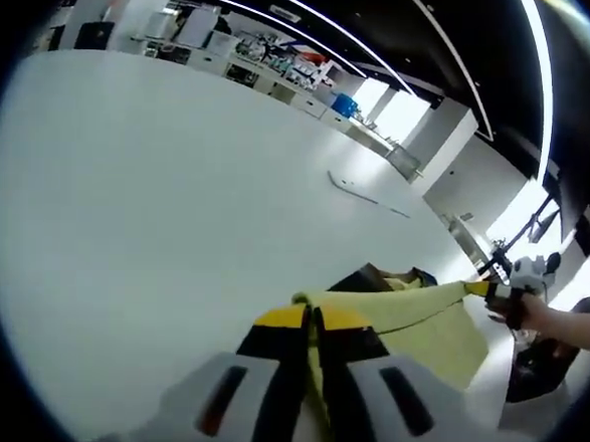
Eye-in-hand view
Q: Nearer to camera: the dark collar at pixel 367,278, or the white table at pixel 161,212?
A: The white table is nearer the lens.
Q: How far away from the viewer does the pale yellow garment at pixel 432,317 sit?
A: The depth is 21.4 cm.
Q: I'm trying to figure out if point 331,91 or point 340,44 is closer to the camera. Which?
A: Point 331,91 is closer.
